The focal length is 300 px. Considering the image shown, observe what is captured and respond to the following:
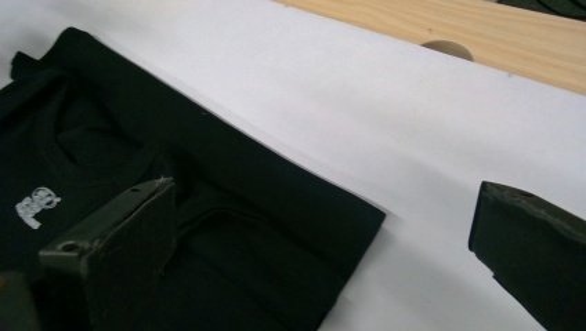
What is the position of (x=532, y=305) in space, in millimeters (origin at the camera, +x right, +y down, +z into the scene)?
(58, 34, 72)

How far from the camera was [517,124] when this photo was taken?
0.621 feet

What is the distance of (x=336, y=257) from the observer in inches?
6.79

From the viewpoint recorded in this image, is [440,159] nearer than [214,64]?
Yes

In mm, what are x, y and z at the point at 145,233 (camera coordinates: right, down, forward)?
(-35, 16, 71)

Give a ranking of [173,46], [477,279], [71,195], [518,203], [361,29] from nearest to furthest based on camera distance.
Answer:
[518,203] → [477,279] → [71,195] → [361,29] → [173,46]

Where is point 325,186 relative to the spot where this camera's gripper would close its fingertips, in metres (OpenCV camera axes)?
(0.012, 0.007, 0.080)

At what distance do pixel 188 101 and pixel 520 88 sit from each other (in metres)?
0.246

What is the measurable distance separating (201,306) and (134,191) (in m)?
0.119

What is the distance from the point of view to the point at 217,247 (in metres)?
0.186

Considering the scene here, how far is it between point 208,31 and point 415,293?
283 mm

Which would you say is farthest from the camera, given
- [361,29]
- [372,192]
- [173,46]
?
[173,46]

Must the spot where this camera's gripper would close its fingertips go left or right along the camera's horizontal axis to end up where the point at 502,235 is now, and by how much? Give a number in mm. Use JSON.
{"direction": "right", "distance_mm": 47}

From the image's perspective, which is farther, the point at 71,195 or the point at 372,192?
the point at 71,195

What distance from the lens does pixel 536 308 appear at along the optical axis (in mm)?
71

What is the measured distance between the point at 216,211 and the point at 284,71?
130 mm

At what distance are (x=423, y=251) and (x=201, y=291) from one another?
13.0cm

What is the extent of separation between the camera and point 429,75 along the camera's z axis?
220mm

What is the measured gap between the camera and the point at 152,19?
0.321 m

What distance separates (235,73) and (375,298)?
203 millimetres

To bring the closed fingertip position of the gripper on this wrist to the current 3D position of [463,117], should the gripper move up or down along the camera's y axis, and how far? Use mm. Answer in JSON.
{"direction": "up", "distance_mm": 38}

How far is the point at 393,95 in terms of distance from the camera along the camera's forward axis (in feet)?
0.715

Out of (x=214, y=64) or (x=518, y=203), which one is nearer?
(x=518, y=203)

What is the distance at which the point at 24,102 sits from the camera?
25.2 centimetres

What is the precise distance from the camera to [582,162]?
0.172 metres

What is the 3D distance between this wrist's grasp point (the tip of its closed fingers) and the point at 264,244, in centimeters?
8.4

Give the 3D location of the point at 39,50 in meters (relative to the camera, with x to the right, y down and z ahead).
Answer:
(-0.286, -0.130, 0.337)
